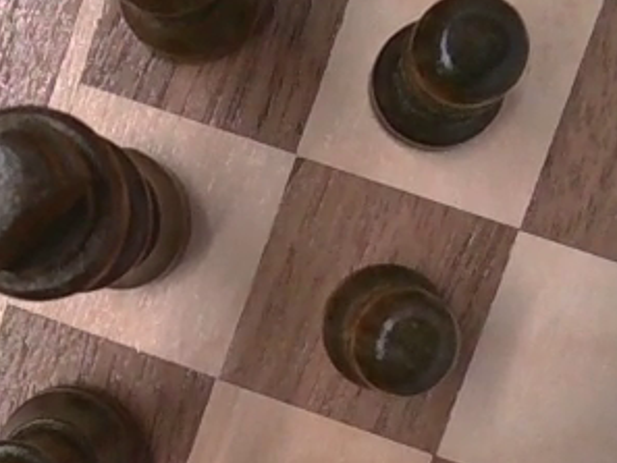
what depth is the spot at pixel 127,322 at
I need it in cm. 11.6
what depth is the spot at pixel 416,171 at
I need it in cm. 11.8
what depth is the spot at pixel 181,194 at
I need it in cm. 11.3
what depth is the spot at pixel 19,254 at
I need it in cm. 6.5
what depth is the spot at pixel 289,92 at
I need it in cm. 11.7
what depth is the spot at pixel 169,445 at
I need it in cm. 11.6
